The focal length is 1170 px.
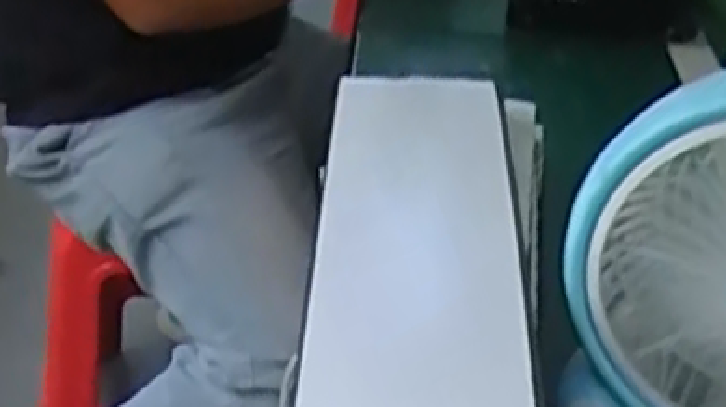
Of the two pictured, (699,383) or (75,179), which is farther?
(75,179)

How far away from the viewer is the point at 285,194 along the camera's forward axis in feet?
4.345

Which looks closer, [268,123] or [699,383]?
[699,383]

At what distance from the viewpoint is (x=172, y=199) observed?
1251mm

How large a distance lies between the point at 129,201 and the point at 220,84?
20.6 cm

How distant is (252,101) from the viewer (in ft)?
4.310

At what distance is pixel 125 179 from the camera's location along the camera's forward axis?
1246mm

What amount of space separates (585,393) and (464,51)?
0.688 metres

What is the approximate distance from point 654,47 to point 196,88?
513 millimetres

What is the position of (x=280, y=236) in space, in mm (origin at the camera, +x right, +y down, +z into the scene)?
(-93, 37, 1303)

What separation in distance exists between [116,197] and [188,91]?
6.42 inches

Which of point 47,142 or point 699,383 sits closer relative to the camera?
point 699,383

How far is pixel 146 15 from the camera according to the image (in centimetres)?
118.4

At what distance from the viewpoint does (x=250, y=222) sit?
1.293 m

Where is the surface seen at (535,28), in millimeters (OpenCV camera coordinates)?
(166, -171, 1165)

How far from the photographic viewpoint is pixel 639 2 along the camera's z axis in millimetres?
1156

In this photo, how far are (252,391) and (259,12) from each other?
0.424 meters

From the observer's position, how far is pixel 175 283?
1297mm

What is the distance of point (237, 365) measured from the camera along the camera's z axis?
45.24 inches

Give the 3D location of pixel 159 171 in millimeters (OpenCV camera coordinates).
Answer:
(-220, -34, 1244)

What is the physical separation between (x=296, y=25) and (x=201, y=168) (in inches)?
9.61
